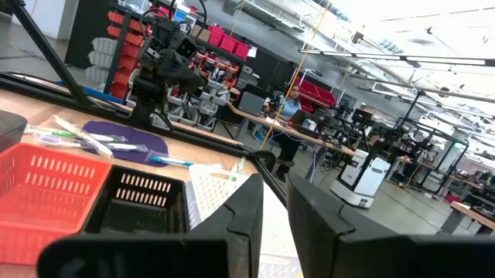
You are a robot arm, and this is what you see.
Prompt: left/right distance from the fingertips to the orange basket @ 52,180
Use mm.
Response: Estimate: 286mm to the left.

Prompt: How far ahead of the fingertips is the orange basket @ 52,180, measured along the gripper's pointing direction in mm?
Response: Something like 207mm.

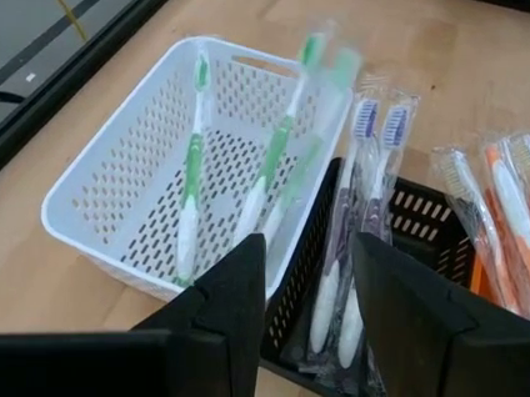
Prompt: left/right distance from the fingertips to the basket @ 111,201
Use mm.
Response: Estimate: 125mm to the left.

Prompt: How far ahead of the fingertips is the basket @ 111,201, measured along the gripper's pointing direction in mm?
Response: Something like 173mm.

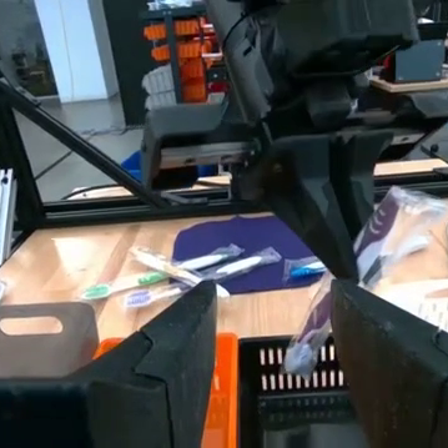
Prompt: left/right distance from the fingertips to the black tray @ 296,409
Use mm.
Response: Estimate: 40mm to the right.

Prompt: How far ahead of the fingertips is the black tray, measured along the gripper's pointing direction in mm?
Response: Something like 152mm.

